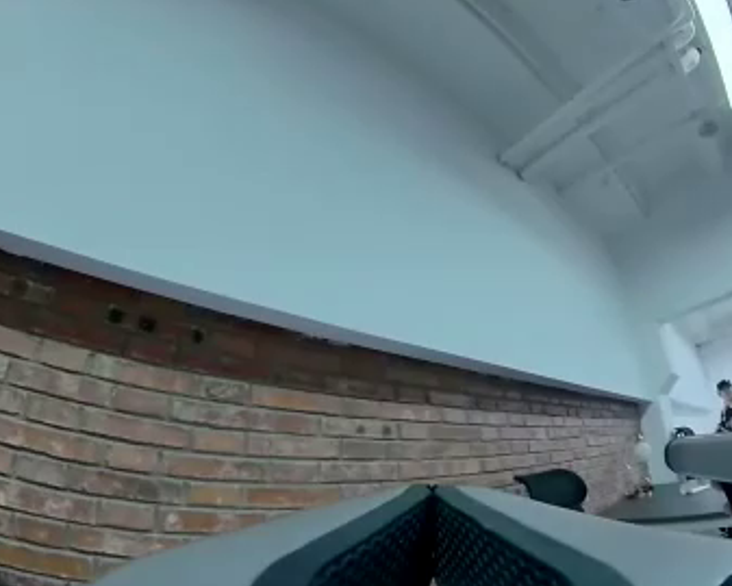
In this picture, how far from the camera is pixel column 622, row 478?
164 cm
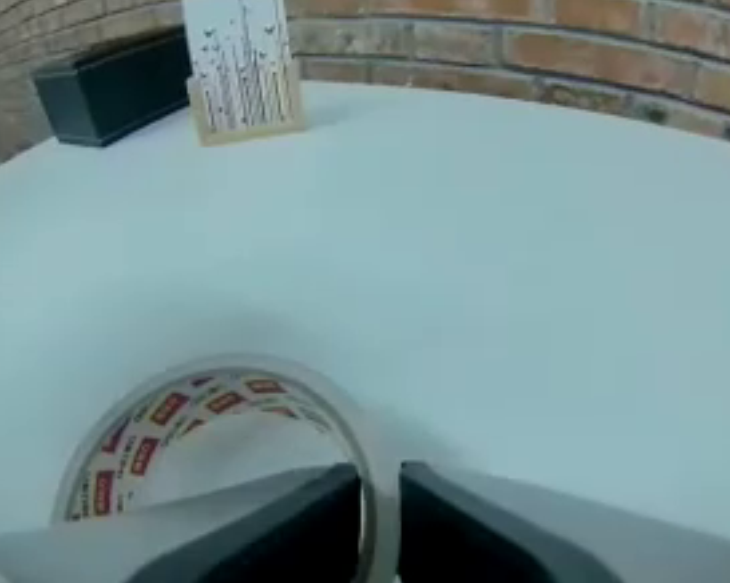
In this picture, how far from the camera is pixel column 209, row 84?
34 cm
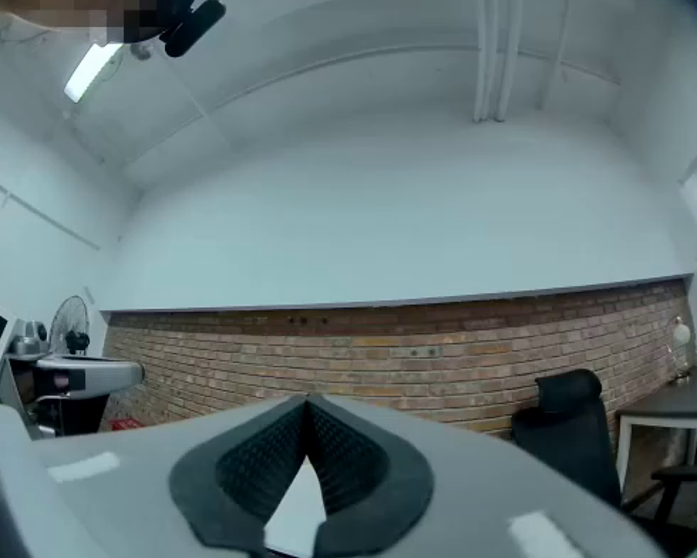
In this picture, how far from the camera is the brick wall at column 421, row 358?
104 cm
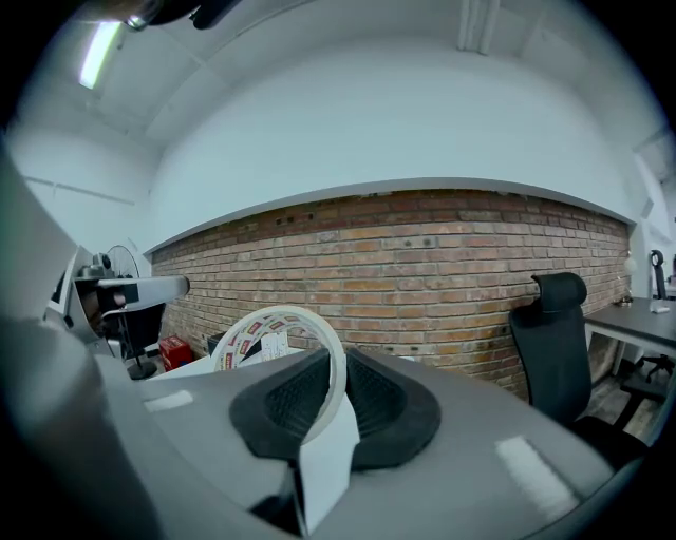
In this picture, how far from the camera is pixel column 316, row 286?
79 cm
